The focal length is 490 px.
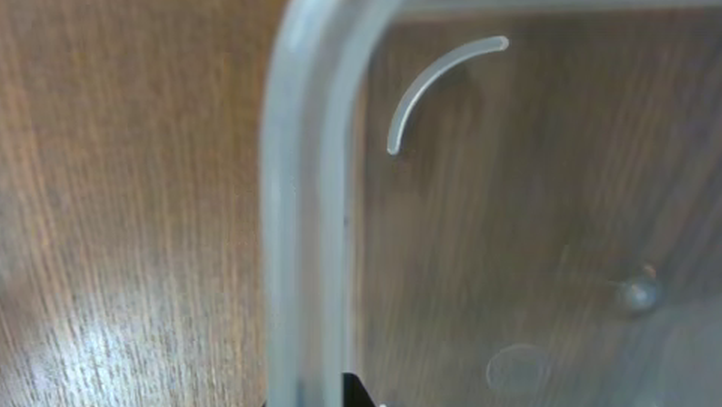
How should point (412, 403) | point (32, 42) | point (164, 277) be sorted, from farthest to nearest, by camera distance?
point (412, 403) → point (164, 277) → point (32, 42)

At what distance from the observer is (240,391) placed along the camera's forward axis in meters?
0.162

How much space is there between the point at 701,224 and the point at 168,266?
157mm

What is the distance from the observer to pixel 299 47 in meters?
0.123

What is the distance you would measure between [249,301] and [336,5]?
88 mm

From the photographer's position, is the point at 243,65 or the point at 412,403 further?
the point at 412,403

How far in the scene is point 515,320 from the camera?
0.517 feet

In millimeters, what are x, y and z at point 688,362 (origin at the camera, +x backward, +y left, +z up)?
(-169, -109, -54)

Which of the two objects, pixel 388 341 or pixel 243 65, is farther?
pixel 388 341

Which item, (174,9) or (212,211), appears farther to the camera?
(212,211)

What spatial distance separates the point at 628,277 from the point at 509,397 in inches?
2.20

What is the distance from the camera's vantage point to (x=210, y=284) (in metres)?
0.145

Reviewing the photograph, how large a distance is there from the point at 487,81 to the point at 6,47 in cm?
12.1

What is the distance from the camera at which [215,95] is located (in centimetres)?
12.4

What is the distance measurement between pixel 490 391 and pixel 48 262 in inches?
5.87

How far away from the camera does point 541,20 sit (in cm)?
12.3

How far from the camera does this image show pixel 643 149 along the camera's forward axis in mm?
138

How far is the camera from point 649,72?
0.427 feet

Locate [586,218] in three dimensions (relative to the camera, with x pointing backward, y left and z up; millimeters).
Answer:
(-145, -64, -5)

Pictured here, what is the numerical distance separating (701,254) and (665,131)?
43 mm

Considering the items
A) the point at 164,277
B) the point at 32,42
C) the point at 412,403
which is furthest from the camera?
the point at 412,403

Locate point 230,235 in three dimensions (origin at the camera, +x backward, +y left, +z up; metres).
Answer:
(-0.139, 0.038, -0.009)

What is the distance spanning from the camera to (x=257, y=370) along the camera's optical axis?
0.159 meters
